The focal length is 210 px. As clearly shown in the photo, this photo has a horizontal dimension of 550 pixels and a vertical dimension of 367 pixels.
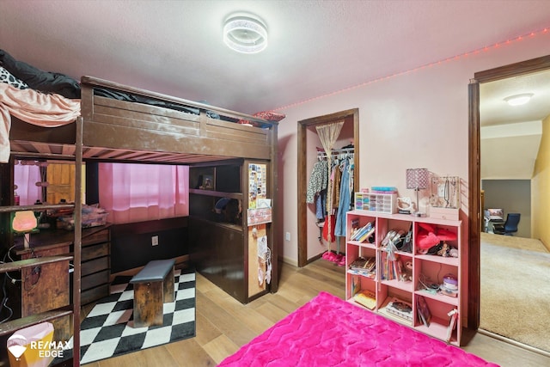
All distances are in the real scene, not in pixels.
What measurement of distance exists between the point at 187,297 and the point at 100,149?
69.8 inches

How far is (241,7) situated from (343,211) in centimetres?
265

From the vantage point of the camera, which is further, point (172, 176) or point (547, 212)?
point (547, 212)

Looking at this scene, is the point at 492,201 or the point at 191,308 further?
the point at 492,201

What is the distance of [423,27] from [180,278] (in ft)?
12.0

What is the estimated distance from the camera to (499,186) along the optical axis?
5.27 metres

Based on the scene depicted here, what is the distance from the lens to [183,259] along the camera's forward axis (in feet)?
10.8

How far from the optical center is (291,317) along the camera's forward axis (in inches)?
80.3

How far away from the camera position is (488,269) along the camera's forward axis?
118 inches

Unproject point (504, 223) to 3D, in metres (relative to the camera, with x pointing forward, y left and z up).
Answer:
(5.09, -5.58, -0.96)

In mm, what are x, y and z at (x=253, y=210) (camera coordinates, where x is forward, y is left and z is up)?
(2297, 231, -293)

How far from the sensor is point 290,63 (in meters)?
2.00

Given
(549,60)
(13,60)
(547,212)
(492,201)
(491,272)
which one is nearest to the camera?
(13,60)

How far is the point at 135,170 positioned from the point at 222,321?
7.34 feet

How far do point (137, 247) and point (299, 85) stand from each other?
3.04 metres

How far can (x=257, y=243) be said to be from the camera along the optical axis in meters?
2.39

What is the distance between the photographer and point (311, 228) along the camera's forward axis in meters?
3.44

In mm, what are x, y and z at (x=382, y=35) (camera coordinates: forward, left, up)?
(1619, -835, 1145)

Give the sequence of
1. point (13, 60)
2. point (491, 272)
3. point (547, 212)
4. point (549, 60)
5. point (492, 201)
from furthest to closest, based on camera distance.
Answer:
point (492, 201)
point (547, 212)
point (491, 272)
point (549, 60)
point (13, 60)

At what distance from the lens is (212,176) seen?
117 inches

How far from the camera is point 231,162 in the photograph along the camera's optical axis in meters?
2.44

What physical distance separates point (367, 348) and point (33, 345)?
2352 millimetres

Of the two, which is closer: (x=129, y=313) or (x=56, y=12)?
(x=56, y=12)
